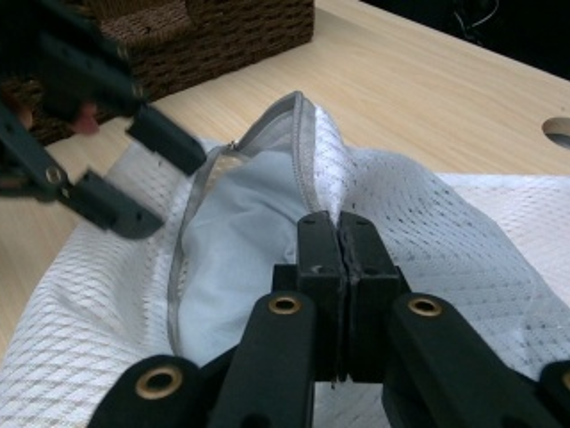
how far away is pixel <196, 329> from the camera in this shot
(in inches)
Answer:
Somewhere near 7.0 inches.
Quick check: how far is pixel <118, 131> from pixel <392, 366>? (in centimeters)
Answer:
My estimate is 34.9 centimeters.
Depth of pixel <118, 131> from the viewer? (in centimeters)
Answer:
Its depth is about 35.6 centimeters.
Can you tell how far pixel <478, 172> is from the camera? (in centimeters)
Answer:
I'd estimate 29.9 centimeters.
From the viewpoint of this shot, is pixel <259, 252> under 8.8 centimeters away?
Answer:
No.
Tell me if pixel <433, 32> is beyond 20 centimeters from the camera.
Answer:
Yes.
